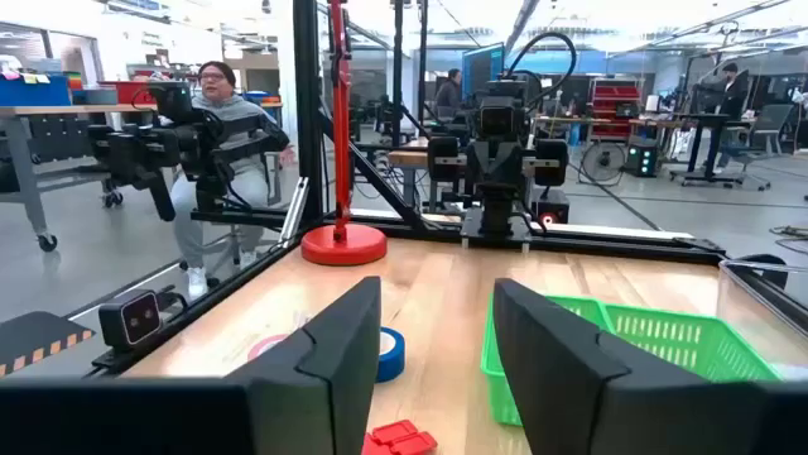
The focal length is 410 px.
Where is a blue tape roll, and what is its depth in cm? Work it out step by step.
Location: (392, 353)
Edges: (389, 379), (394, 330)
Size in pixels = √((394 − 389)² + (379 − 330)²) = 49 px
Physical size ≈ 5.0 cm
Distance = focal length × physical size / size in pixels = 410 × 5.0 / 49 = 41.8 cm
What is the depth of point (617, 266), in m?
0.671
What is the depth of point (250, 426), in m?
0.035
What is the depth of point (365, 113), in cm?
264.5
